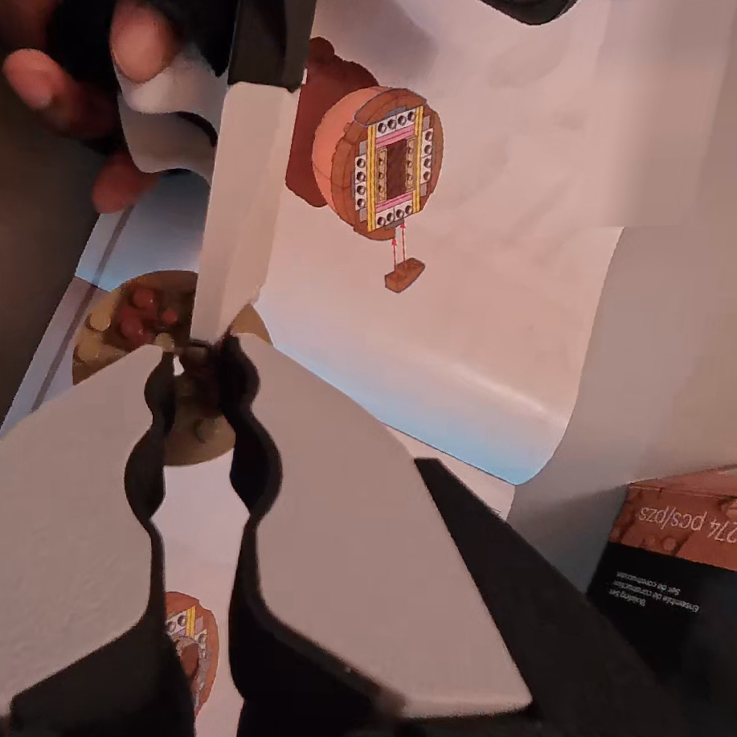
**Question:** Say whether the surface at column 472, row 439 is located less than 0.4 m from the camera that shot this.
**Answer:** Yes.

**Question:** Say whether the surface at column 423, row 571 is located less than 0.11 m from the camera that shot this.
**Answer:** Yes.

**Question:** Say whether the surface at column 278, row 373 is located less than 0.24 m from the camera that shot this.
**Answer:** Yes.

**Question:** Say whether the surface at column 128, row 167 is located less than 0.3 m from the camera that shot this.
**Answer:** Yes.

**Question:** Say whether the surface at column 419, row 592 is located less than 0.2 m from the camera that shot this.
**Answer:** Yes.

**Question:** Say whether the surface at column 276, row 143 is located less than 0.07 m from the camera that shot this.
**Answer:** No.

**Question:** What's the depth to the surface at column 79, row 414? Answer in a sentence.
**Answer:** It's roughly 0.095 m from the lens.

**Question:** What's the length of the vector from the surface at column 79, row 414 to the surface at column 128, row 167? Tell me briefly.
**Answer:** Looks like 0.101 m.

